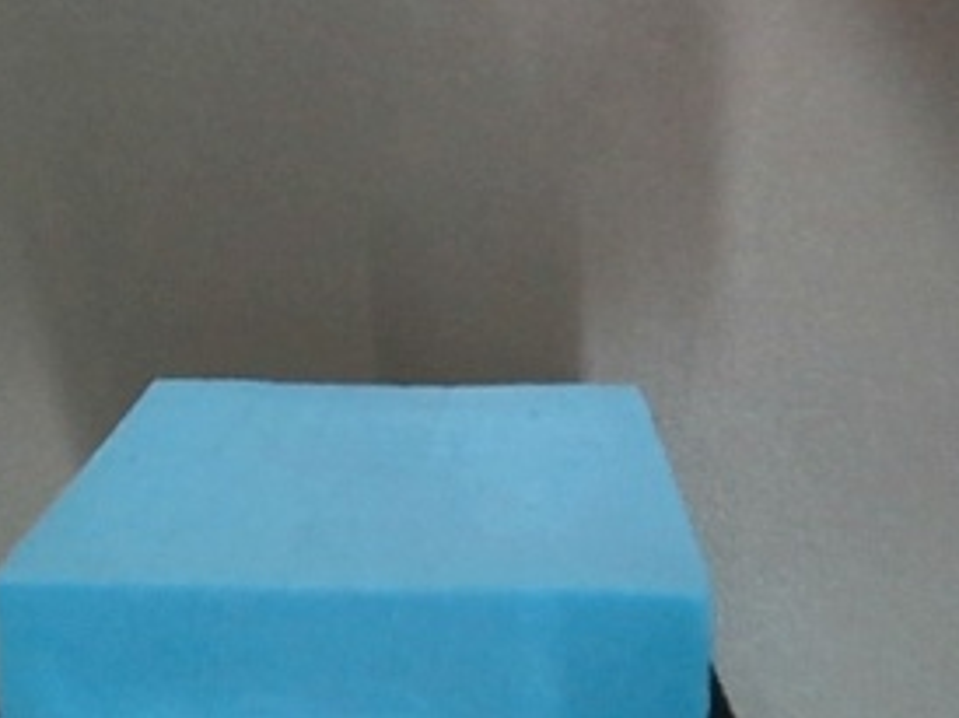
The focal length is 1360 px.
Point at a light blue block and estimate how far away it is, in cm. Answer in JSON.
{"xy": [358, 649], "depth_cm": 10.7}
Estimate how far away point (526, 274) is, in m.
0.19
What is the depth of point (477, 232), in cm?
18.8
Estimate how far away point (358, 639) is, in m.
0.11
